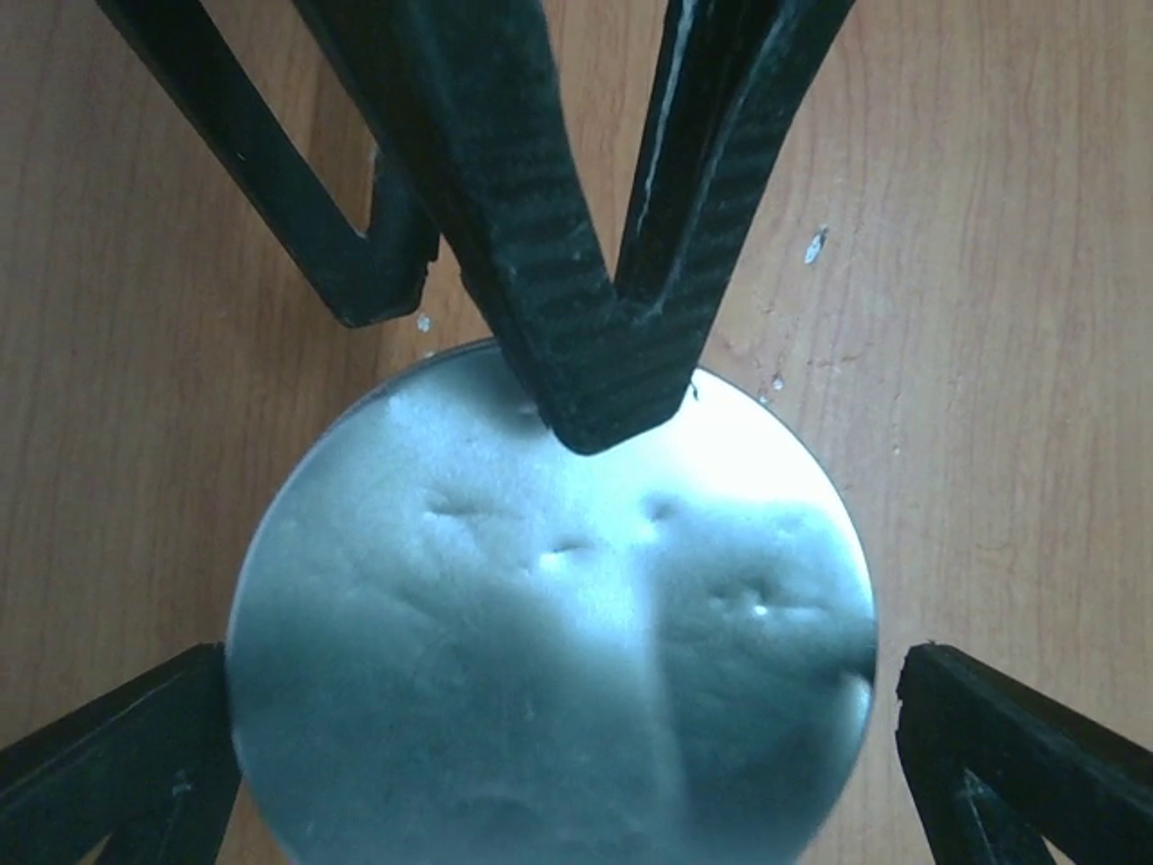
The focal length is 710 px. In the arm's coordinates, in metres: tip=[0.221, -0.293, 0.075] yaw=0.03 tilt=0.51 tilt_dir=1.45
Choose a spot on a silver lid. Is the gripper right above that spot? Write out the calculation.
Silver lid: pixel (514, 649)
Where the gripper would land: (574, 690)
Error right in the picture ~ -0.009 m
Error up in the picture ~ 0.007 m
Picture right, in the arm's axes = (cos(yaw), sin(yaw)) = (cos(0.03), sin(0.03)) = (1.000, 0.030)
Picture up, in the arm's axes = (-sin(yaw), cos(yaw)) = (-0.030, 1.000)
Move = error right * picture right + error up * picture up = -0.009 * (1.000, 0.030) + 0.007 * (-0.030, 1.000) = (-0.009, 0.007) m
Target = tip + move = (0.221, -0.293) + (-0.009, 0.007) = (0.212, -0.286) m
Distance to move = sqrt((-0.009)**2 + 0.007**2) = 0.011 m
Lined up (within 0.02 m)? 0.011 < 0.02, so yes
